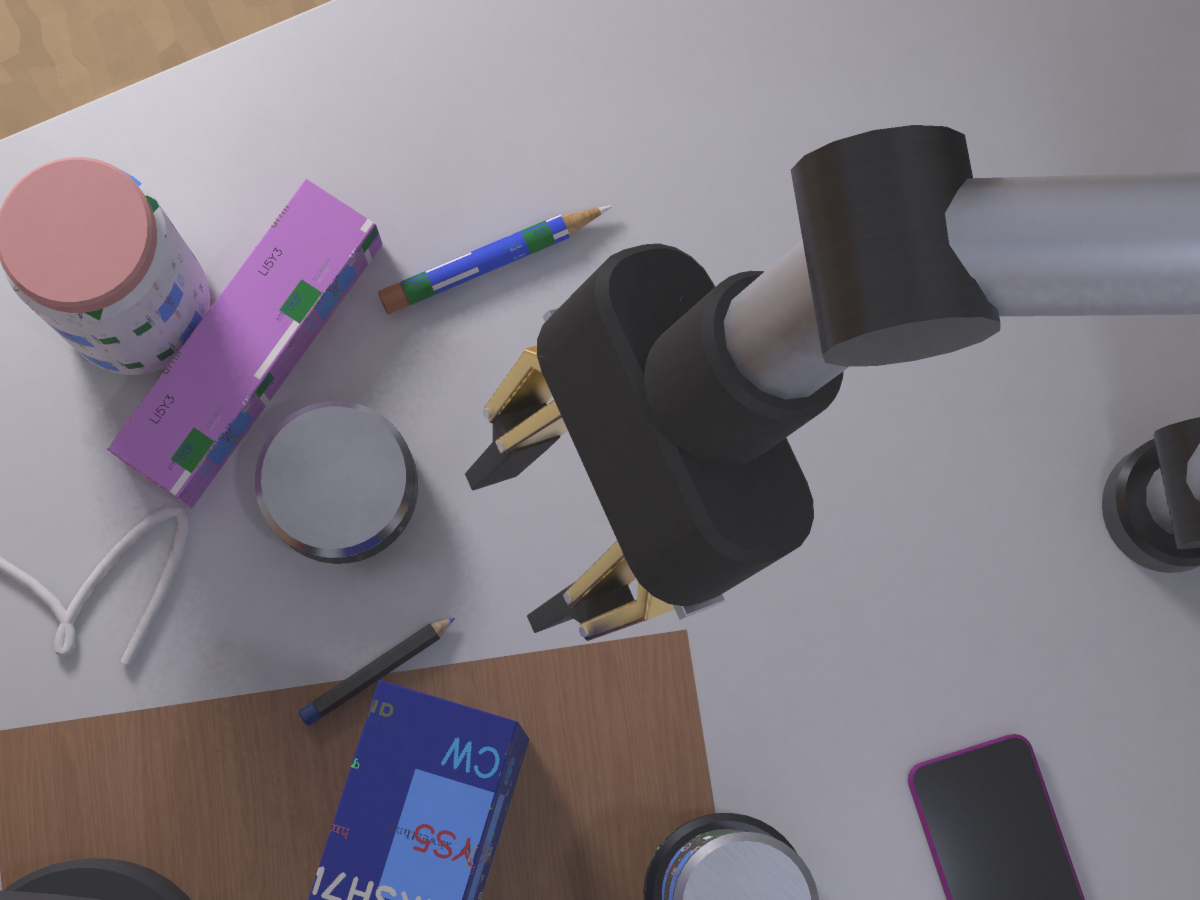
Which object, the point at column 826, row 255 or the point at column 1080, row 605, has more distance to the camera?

point at column 1080, row 605

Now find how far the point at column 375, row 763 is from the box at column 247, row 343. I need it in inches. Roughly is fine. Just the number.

12

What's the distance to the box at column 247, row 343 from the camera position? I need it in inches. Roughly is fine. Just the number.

40

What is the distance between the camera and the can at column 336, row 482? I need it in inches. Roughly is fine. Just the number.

40

